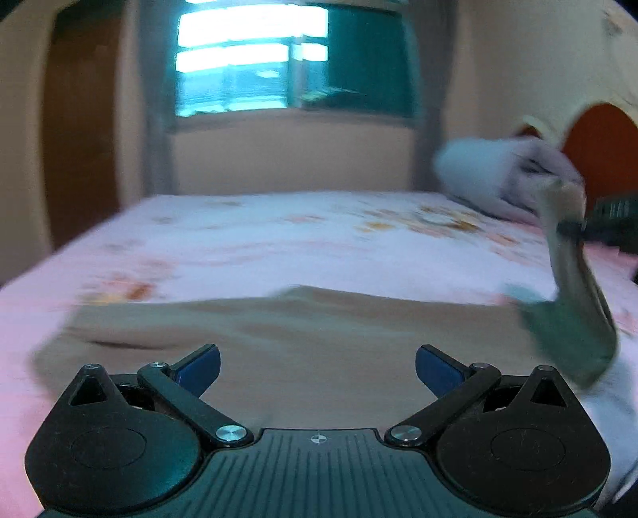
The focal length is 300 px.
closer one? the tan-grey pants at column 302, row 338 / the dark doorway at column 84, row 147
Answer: In the comparison between the tan-grey pants at column 302, row 338 and the dark doorway at column 84, row 147, the closer to the camera is the tan-grey pants.
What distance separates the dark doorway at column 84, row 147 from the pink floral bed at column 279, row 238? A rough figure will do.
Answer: A string stretched from the dark doorway at column 84, row 147 to the pink floral bed at column 279, row 238 would measure 1.9 meters.
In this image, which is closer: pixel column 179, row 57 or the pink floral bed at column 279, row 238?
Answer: Between pixel column 179, row 57 and the pink floral bed at column 279, row 238, the one closer to the camera is the pink floral bed at column 279, row 238.
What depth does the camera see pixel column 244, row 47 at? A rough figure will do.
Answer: From the lens, pixel column 244, row 47 is about 1.5 meters away.
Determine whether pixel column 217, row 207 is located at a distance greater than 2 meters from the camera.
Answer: No
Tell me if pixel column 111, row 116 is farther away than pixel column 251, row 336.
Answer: Yes
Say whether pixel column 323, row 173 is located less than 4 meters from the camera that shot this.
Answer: Yes
